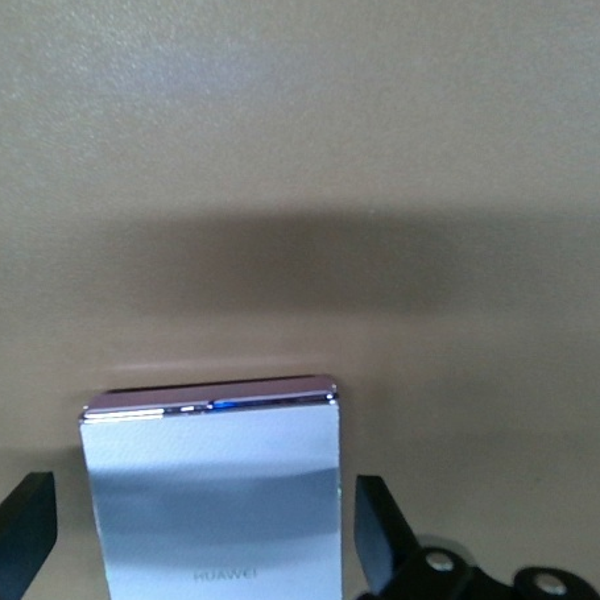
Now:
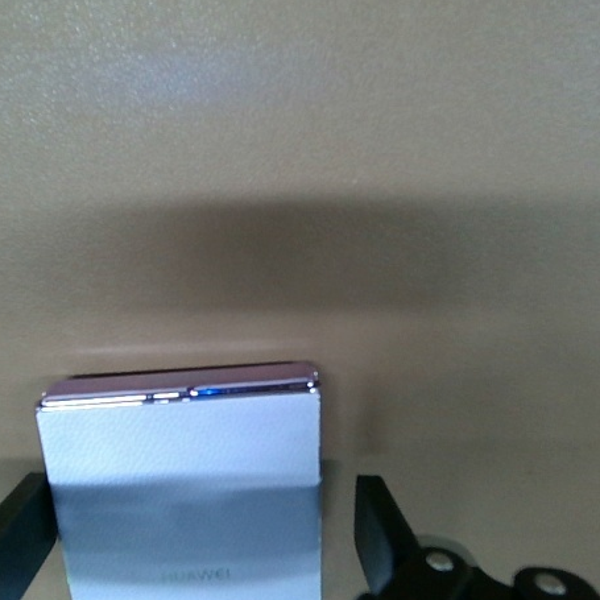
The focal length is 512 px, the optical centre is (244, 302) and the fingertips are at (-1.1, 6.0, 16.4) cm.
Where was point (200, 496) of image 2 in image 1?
[229, 498]
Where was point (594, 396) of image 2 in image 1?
[596, 399]
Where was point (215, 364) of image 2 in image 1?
[242, 378]
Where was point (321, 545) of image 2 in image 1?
[341, 537]
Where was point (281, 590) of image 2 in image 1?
[304, 578]
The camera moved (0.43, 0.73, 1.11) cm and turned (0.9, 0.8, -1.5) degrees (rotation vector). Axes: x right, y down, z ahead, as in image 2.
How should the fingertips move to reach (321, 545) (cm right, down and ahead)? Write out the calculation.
Match in image 1: (341, 537)
Lens distortion: small
Without the rotation = (341, 537) rotated by (-0.9, -0.8, 1.5) degrees = (328, 549)
Shift in x = 328 - 321 = 7 px, too small to triangulate
Depth by eye ≈ 14.8 cm
Right of the camera = (x - centre x) × depth / focal length = (321 - 244) × 14.8 / 512 = 2.2 cm
Down from the camera = (y - centre y) × depth / focal length = (545 - 302) × 14.8 / 512 = 7.0 cm
From the fingertips = (right, down, depth) - fingertips = (2.2, 7.0, 14.8) - (-1.1, 6.0, 16.4) = (3.3, 1.0, -1.6) cm
Would the fingertips close on that exact spot? maybe
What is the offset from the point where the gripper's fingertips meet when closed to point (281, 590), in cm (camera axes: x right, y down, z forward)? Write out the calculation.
Match in image 1: (304, 578)
Lens distortion: small
Without the rotation = (304, 578) rotated by (-0.9, -0.8, 1.5) degrees = (290, 589)
Shift in x = 290 - 281 = 9 px, too small to triangulate
Depth by eye ≈ 15.0 cm
Right of the camera = (x - centre x) × depth / focal length = (281 - 244) × 15.0 / 512 = 1.1 cm
Down from the camera = (y - centre y) × depth / focal length = (590 - 302) × 15.0 / 512 = 8.4 cm
From the fingertips = (right, down, depth) - fingertips = (1.1, 8.4, 15.0) - (-1.1, 6.0, 16.4) = (2.2, 2.4, -1.4) cm
Would the fingertips close on that exact spot? no
